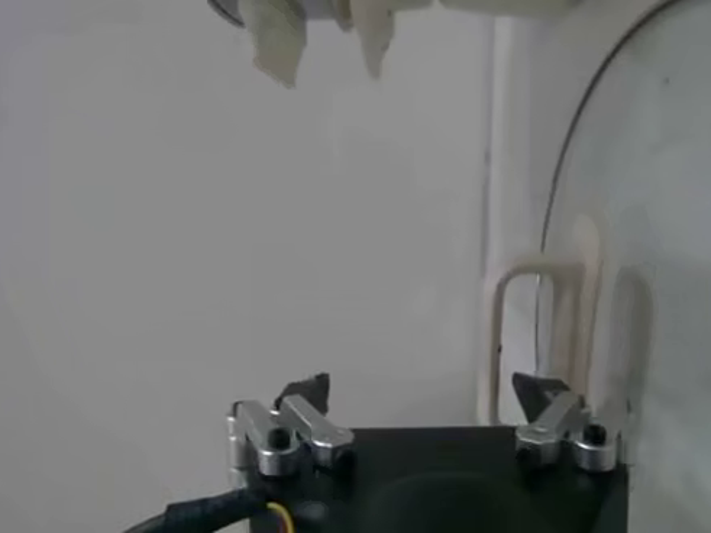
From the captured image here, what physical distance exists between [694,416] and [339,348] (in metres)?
0.525

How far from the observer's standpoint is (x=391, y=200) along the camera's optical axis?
0.629 m

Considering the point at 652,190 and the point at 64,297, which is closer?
the point at 652,190

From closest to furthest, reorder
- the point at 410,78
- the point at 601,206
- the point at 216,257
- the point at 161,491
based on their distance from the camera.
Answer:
the point at 601,206
the point at 410,78
the point at 216,257
the point at 161,491

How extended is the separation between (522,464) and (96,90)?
0.688m

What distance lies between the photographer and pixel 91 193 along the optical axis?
66.4 cm

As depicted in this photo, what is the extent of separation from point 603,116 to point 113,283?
64.6 cm

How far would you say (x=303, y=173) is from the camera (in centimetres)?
63.5

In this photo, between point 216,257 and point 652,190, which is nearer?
point 652,190

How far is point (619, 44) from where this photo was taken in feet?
0.720

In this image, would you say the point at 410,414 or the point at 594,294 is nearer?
the point at 594,294

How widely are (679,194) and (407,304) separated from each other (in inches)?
19.05

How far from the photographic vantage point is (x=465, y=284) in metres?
0.634

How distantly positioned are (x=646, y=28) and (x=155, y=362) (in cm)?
68.6

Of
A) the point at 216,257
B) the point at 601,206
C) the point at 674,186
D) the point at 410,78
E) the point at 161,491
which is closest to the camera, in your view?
the point at 674,186

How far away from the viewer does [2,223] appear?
2.233ft

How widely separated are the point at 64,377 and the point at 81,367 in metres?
0.031

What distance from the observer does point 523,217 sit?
16.96 inches

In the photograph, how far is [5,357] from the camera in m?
0.711

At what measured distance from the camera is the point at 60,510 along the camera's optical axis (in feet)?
2.448

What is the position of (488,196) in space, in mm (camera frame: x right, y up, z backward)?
(170, 89, -598)

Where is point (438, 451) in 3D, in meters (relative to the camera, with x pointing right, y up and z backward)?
(0.028, -0.062, -0.159)

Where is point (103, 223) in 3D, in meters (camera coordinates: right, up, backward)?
(-0.337, 0.057, -0.668)
